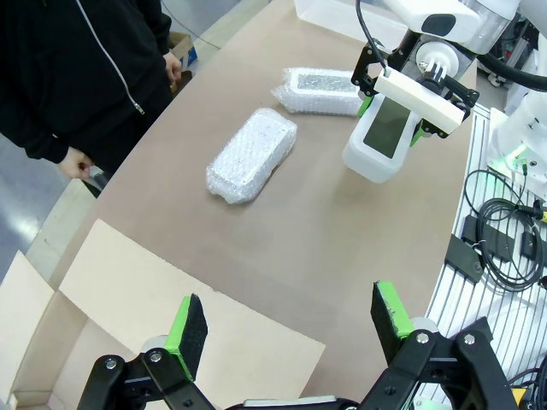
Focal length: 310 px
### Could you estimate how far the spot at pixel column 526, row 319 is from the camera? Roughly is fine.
52 cm

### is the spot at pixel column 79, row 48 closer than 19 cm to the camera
No

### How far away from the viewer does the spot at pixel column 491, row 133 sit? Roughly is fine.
70 cm

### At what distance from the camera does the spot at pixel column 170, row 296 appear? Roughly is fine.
34 cm

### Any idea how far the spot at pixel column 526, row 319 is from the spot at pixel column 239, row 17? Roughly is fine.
270 cm

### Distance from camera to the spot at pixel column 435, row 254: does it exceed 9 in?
Yes

